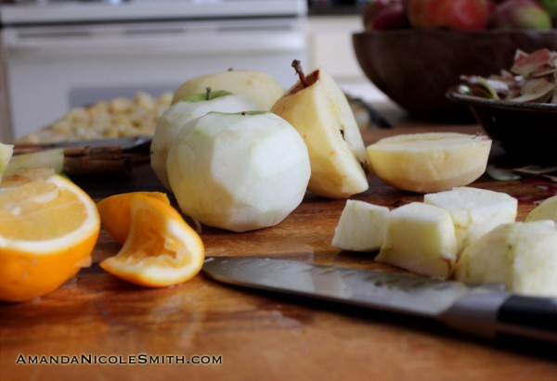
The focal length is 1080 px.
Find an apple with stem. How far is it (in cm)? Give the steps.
Position in the image: (327, 133)
Endpoints: (295, 59), (351, 195)
Size in the image = √((351 − 295)² + (195 − 59)²) = 147 px
True size ≈ 8.5 cm
Distance from the camera = focal length × true size ÷ size in the image = 1080 × 8.5 ÷ 147 = 62.4 cm
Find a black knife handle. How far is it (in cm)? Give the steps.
Position in the image: (504, 316)
Endpoints: (443, 313), (556, 320)
Size in the image = √((556 − 443)² + (320 − 313)²) = 113 px
True size ≈ 4.7 cm
Distance from the camera = focal length × true size ÷ size in the image = 1080 × 4.7 ÷ 113 = 44.9 cm
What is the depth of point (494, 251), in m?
0.492
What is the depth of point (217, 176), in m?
0.569
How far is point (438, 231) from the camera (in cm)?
51.5
